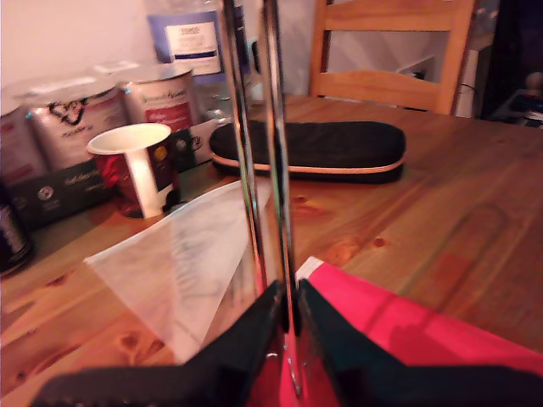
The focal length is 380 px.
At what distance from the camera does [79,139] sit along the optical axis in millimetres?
417

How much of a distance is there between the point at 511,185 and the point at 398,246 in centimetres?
16.6

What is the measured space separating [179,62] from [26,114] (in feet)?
0.857

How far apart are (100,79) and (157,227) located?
0.730 feet

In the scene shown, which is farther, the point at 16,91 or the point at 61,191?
the point at 16,91

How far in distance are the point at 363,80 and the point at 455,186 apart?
1.448ft

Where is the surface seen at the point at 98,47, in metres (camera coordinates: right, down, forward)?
(-0.279, -0.252, 0.602)

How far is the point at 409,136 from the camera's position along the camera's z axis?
0.541m

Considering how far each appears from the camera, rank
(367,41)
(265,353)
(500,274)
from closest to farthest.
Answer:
(265,353) < (500,274) < (367,41)

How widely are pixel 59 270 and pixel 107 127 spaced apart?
16.9 cm

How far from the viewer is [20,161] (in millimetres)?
391

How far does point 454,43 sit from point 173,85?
0.480 m

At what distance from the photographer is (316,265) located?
12.42 inches

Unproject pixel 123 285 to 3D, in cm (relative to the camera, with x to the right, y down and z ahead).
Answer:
(-12.8, 6.4, 32.0)

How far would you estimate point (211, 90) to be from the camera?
0.621 m

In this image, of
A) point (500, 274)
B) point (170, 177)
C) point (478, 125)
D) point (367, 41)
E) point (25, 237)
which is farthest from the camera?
point (367, 41)

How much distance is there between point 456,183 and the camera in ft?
1.359

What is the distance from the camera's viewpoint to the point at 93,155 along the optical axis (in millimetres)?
381

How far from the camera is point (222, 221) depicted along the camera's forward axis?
1.277 ft

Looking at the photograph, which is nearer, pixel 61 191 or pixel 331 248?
pixel 331 248

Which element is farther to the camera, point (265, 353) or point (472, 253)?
point (472, 253)

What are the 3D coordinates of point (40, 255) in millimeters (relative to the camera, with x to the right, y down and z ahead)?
(-229, 46, 372)

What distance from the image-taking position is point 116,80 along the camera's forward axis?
46.2 cm
